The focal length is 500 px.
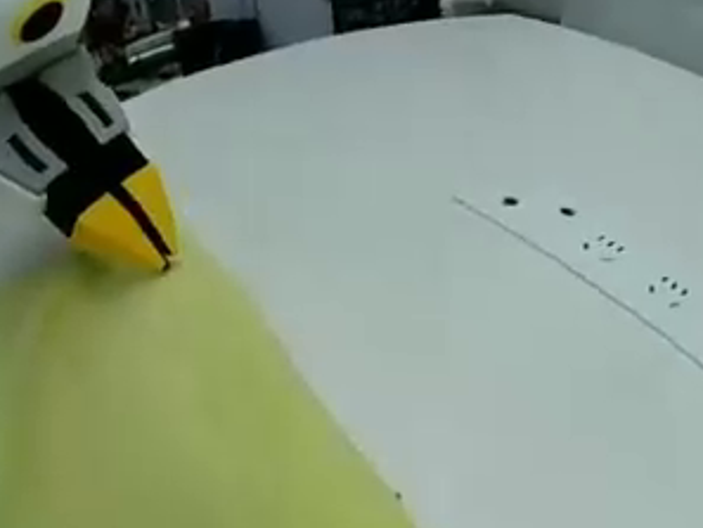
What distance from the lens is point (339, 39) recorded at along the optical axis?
66.5 centimetres

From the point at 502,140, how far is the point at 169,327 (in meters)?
0.26

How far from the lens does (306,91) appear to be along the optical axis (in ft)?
1.53

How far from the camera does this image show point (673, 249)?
9.47 inches

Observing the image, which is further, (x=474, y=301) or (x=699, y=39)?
(x=699, y=39)

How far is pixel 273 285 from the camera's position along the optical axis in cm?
23.2

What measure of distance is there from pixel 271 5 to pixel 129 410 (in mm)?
2342

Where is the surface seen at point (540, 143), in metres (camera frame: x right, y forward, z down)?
(0.138, 0.347, -0.095)

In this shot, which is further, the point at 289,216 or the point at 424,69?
the point at 424,69

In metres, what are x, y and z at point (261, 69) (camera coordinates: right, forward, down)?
(-0.105, 0.560, -0.237)

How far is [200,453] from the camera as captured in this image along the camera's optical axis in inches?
6.31

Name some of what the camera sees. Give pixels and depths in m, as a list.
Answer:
- garment [95,519]: 0.138 m

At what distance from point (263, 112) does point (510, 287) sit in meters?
0.30

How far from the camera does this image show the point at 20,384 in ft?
0.62

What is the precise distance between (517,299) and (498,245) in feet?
0.14

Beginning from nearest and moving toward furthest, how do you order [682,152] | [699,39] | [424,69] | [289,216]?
[289,216] → [682,152] → [424,69] → [699,39]

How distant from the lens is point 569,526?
129 mm

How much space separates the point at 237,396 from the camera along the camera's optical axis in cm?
17.9
